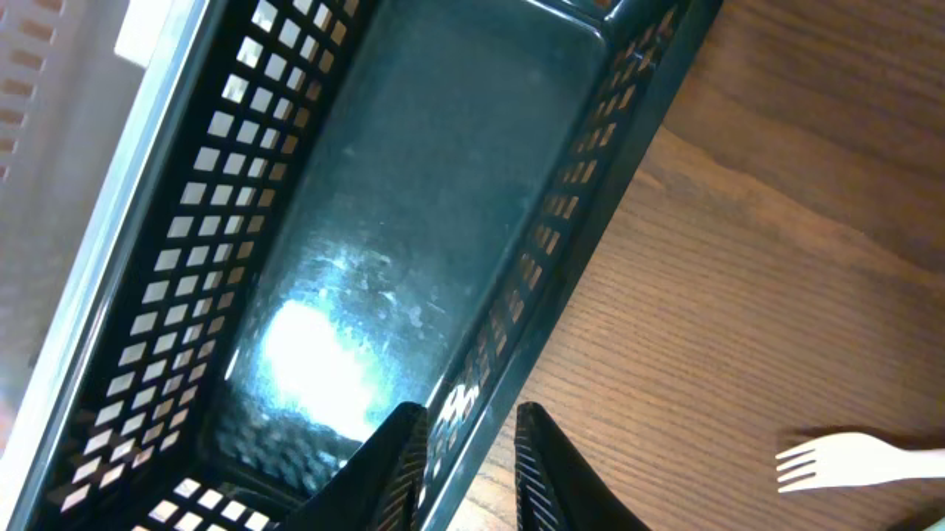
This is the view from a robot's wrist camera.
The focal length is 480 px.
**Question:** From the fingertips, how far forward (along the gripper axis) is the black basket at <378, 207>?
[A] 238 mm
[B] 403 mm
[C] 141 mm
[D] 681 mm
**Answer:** [C] 141 mm

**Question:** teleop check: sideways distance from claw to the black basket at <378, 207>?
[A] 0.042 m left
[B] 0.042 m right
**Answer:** [A] 0.042 m left

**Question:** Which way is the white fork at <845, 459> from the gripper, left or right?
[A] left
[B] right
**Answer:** [B] right

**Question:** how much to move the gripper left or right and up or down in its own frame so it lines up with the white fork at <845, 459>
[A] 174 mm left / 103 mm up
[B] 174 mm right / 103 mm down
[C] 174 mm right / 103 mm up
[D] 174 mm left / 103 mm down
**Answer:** [B] 174 mm right / 103 mm down

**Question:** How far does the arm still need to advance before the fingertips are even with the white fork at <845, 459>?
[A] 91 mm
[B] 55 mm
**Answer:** [A] 91 mm

